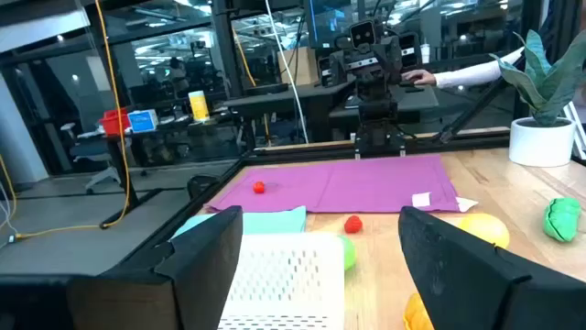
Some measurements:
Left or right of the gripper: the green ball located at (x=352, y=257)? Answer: right
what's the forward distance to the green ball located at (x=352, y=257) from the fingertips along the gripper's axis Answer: 0.201m
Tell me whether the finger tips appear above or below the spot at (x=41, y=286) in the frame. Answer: above
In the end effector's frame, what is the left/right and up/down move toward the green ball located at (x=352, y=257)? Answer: 0.058m right and 0.166m down
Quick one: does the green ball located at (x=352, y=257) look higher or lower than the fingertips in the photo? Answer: lower
